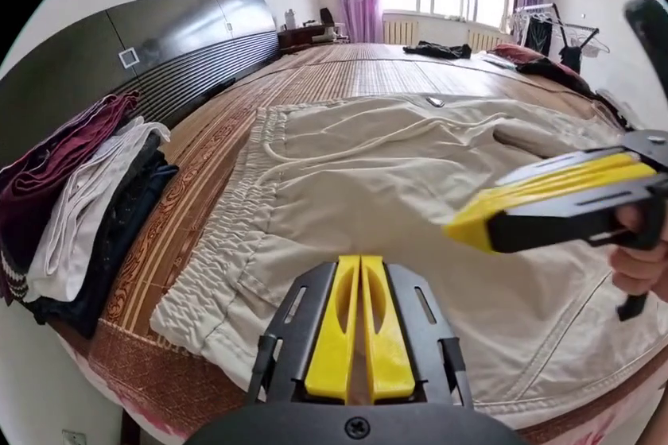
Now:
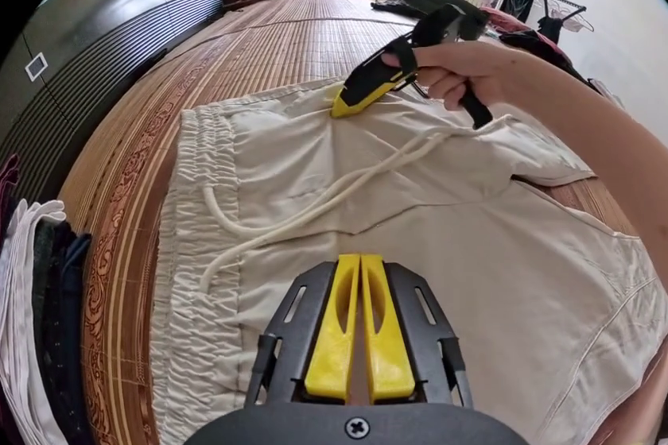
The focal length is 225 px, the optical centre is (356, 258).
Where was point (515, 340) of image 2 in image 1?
[470, 189]
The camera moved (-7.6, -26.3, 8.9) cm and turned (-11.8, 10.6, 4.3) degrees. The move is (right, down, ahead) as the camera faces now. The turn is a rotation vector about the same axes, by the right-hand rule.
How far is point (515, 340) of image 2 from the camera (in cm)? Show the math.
Match in image 1: (470, 189)
Lens distortion: too large to triangulate
Estimated depth ≈ 20.2 cm
